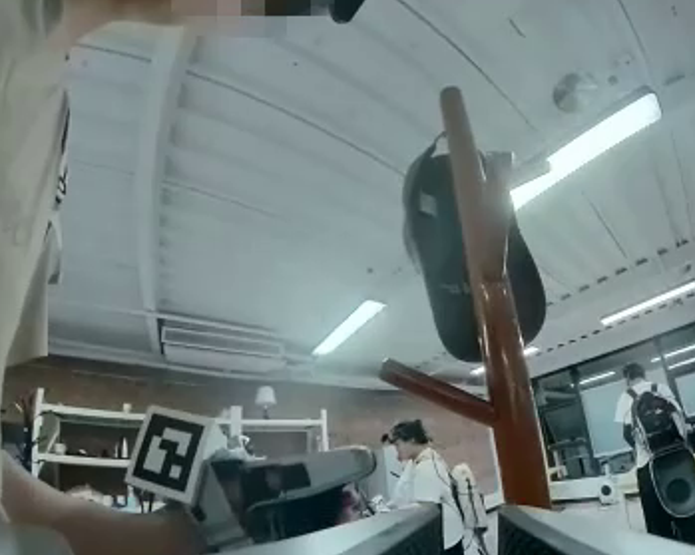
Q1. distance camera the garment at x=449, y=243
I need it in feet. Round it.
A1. The camera is 1 foot from the garment at x=449, y=243.

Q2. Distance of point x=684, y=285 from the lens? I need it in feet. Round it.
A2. About 6 feet.

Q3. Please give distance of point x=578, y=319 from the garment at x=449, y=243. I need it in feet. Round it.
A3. It comes to 14 feet.

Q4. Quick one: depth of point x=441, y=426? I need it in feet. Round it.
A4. Around 15 feet.

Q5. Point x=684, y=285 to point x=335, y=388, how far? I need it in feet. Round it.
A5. 15 feet

